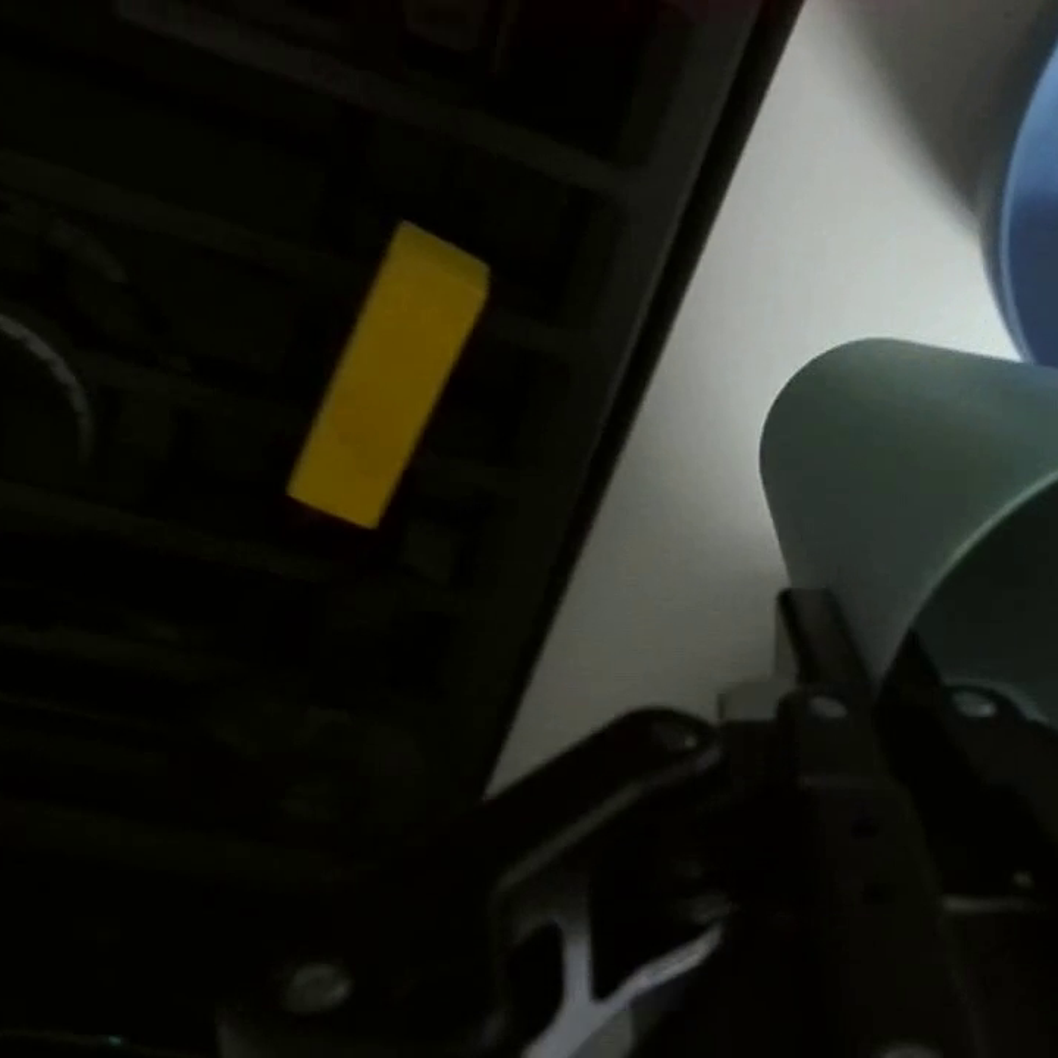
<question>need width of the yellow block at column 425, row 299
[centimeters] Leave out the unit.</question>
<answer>2.7</answer>
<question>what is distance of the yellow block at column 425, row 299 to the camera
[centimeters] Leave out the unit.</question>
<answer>28.2</answer>
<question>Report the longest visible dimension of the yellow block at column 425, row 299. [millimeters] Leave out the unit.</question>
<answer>85</answer>
